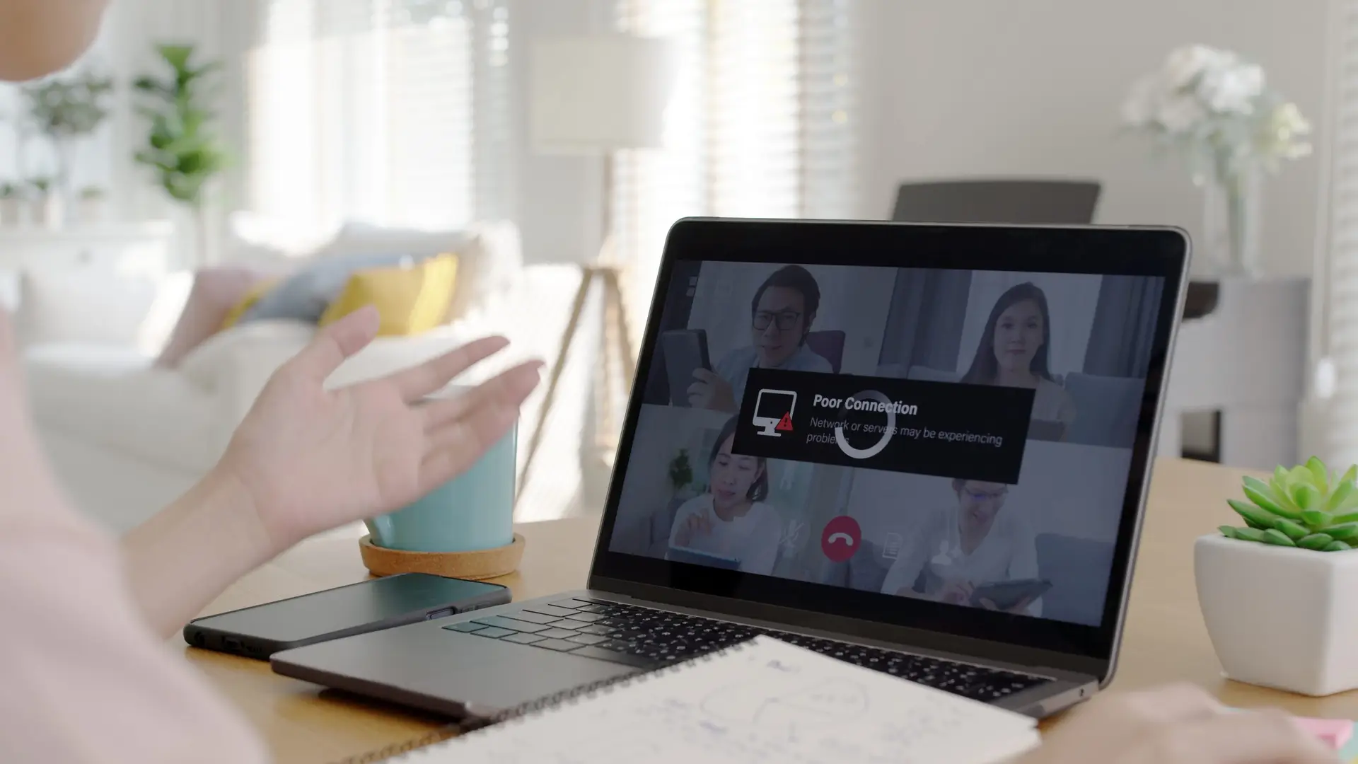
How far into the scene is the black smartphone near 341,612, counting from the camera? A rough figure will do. 841 millimeters
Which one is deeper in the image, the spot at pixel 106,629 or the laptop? the laptop
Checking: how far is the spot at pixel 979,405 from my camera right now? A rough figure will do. 802 millimeters
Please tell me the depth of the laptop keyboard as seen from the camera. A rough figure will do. 800 millimeters
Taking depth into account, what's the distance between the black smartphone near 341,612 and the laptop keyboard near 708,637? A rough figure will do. 147 millimeters
